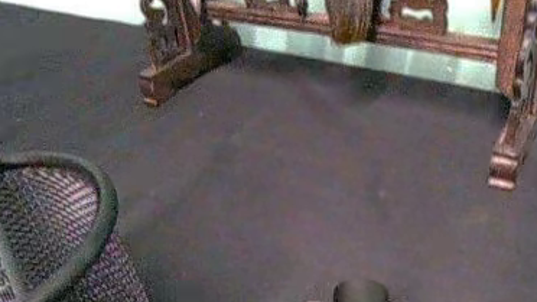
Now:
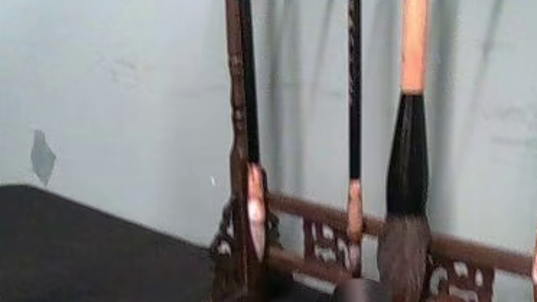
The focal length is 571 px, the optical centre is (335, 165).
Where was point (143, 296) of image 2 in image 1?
[83, 76]
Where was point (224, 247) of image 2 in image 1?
[157, 4]
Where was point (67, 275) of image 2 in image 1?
out of view
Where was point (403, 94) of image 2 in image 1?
out of view
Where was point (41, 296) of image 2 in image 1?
out of view
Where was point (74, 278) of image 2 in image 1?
[6, 68]
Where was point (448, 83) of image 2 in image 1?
out of view
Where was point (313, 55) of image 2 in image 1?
out of view
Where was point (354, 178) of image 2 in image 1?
out of view
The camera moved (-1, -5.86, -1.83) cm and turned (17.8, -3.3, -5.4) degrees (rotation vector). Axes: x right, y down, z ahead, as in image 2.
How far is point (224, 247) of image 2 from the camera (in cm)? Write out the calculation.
Match in image 1: (157, 4)
Lens distortion: small
Corrected for the turn = (157, 4) rotated by (-17.8, 3.3, 5.4) degrees = (206, 173)
Parallax in y = 173 - 247 = -74 px
Pixels from centre = 173 - 165 = 8 px
Depth = (focal length * move down - pixels from centre * move ahead) / parallax = (571 * (-5.86) - 8 * (-1.83)) / (-74) = (-3346.06 - (-14.64)) / (-74) = -3331.42 / (-74) = 45.0 cm
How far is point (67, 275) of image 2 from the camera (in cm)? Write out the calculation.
Match in image 1: out of view, so can't triangulate
Depth: about 53.1 cm
